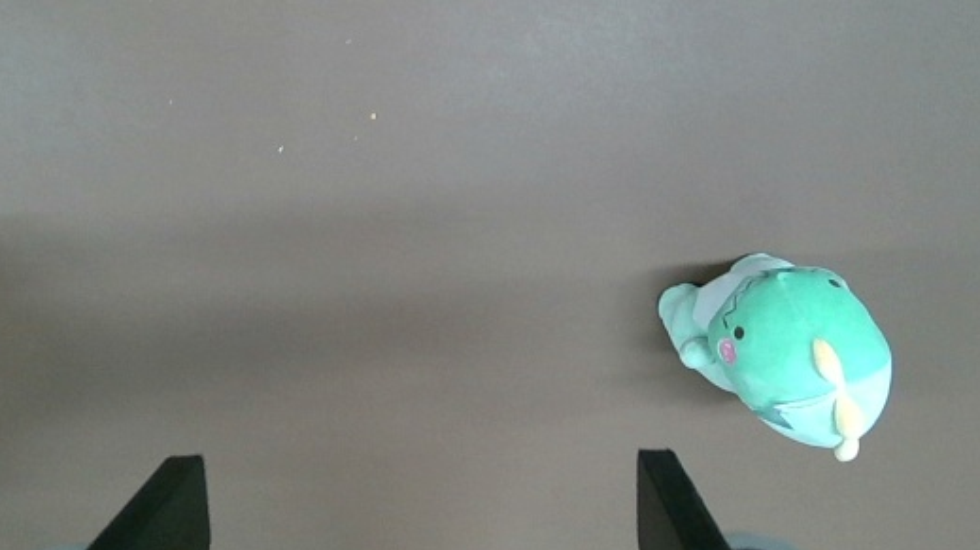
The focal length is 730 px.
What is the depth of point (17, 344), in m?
0.629
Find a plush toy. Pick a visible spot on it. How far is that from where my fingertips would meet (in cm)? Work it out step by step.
Where the fingertips would meet: at (422, 465), depth ≈ 16.4 cm
Plush toy: at (778, 333), depth ≈ 44.0 cm
Forward = object depth - fingertip depth = 44.0 - 16.4 = 27.6 cm
Right of the fingertips ≈ 19.7 cm
Down from the fingertips ≈ 2.1 cm
Straight-line distance = sqrt(forward^2 + right^2 + down^2) = sqrt(27.6^2 + 19.7^2 + 2.1^2) = 34.0 cm
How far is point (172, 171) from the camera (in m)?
0.607
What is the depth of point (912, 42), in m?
0.581
